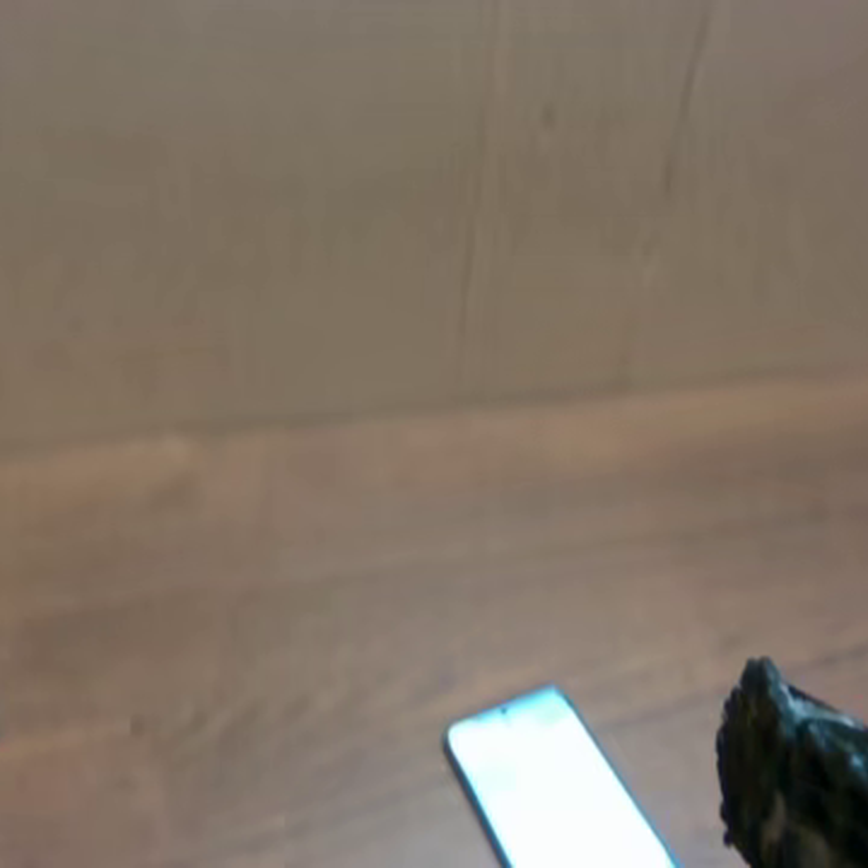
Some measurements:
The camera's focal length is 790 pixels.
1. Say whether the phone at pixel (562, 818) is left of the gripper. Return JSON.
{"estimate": false}
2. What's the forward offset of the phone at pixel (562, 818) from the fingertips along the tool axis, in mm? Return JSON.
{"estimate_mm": 196}
